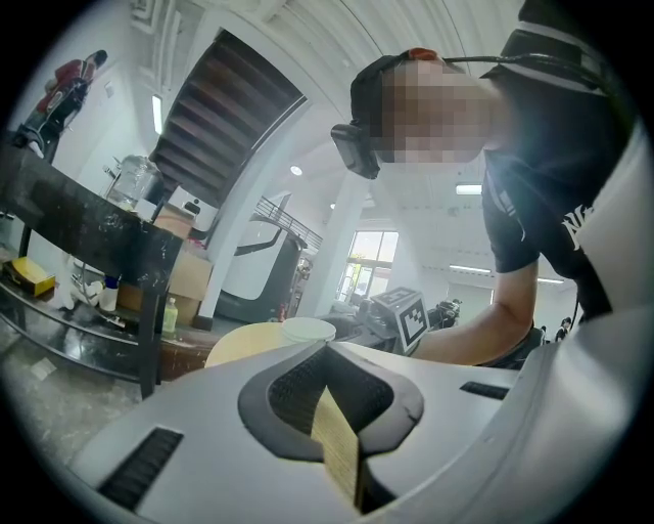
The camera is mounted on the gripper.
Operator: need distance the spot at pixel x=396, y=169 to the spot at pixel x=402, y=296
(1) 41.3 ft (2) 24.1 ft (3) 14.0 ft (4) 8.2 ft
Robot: (4)
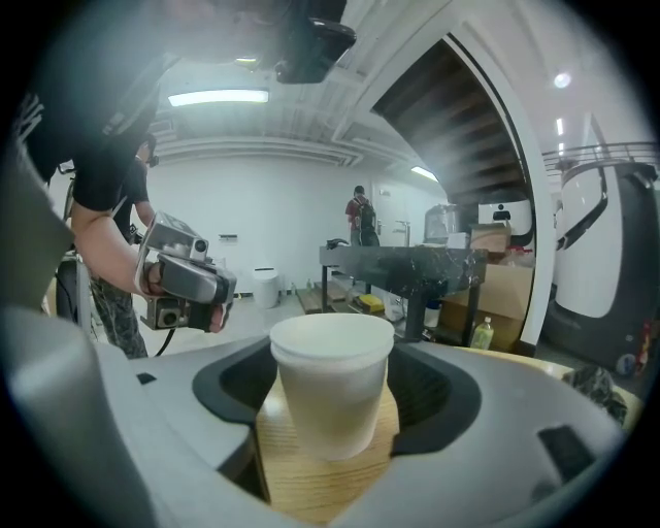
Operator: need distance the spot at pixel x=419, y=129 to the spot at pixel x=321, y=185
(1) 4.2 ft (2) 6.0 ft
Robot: (2)
